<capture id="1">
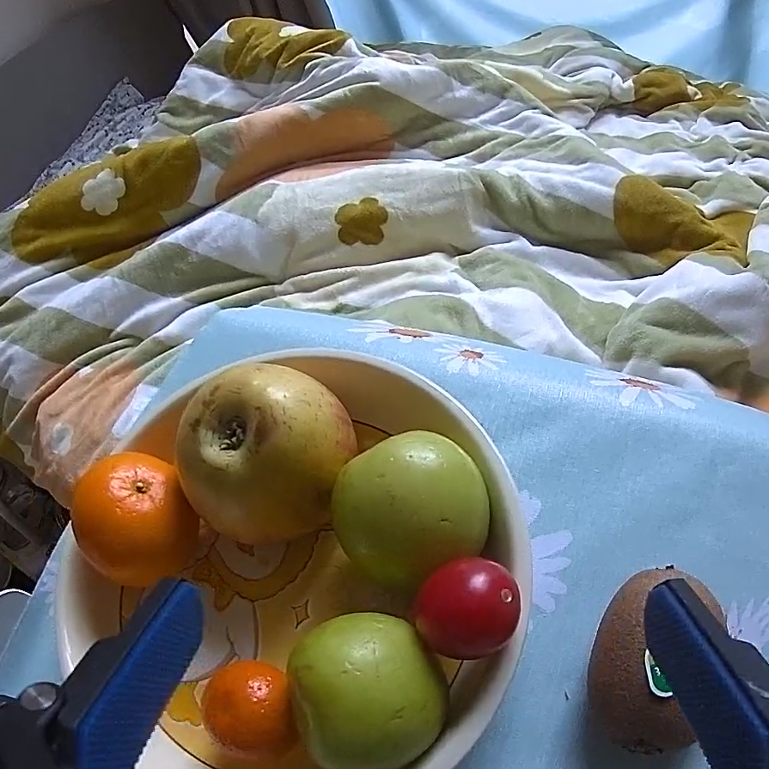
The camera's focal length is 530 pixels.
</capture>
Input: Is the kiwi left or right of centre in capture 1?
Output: right
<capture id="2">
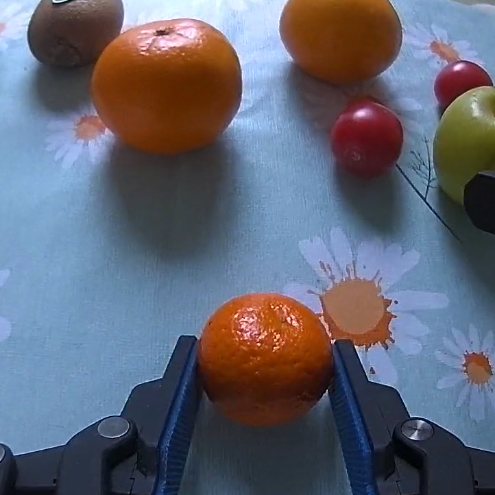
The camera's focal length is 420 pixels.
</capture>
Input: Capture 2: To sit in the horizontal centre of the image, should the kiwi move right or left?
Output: right
